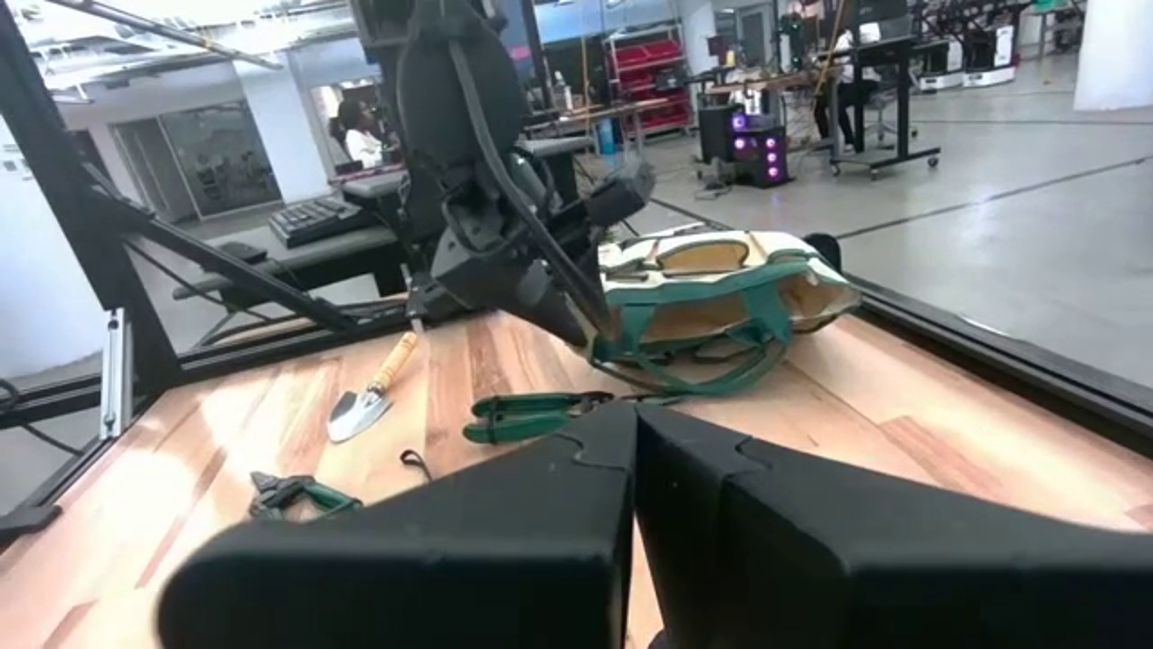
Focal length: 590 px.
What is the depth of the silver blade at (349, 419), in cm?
55.3
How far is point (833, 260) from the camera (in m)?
0.658
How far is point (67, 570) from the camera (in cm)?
40.1
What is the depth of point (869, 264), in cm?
290.4
